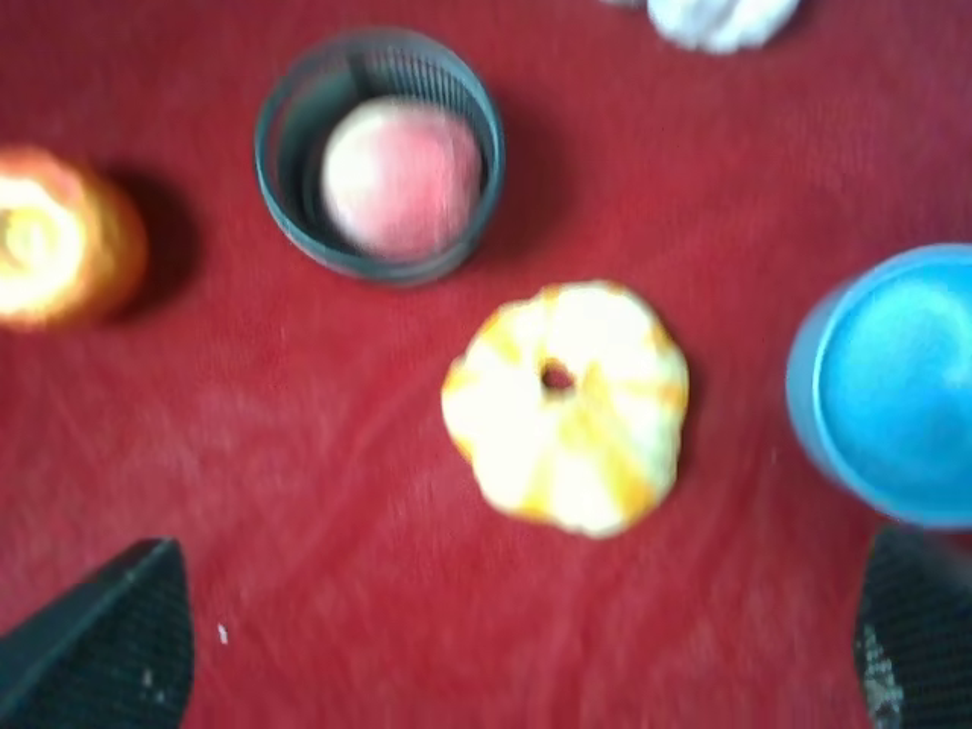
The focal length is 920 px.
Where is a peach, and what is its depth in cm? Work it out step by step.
Position in the image: (403, 173)
Opposite edges: (370, 252), (430, 103)
Size in pixels = sqrt((430 - 370)^2 + (252 - 103)^2) = 161 px
Physical size: about 6.6 cm
Distance from the camera = focal length * physical size / size in pixels = 920 * 6.6 / 161 = 37.7 cm
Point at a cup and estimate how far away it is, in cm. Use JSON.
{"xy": [381, 272], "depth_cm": 35.1}
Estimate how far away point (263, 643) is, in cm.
42.6
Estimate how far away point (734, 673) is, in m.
0.432
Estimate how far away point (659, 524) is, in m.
0.431
